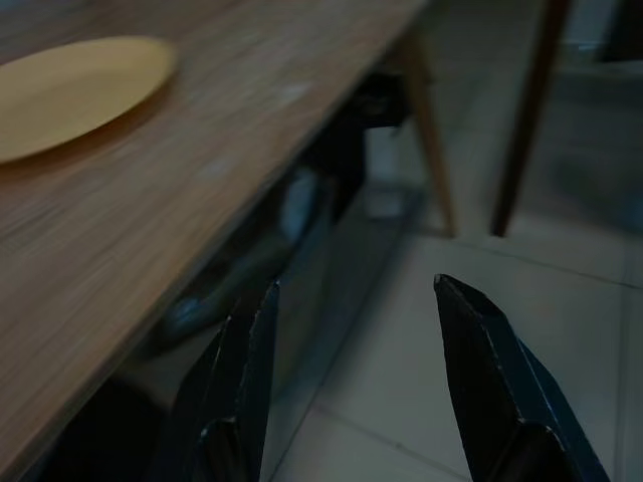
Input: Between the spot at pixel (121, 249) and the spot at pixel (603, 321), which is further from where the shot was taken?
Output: the spot at pixel (603, 321)
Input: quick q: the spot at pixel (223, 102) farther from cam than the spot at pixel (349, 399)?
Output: no
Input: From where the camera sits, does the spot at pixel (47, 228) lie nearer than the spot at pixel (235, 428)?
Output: no
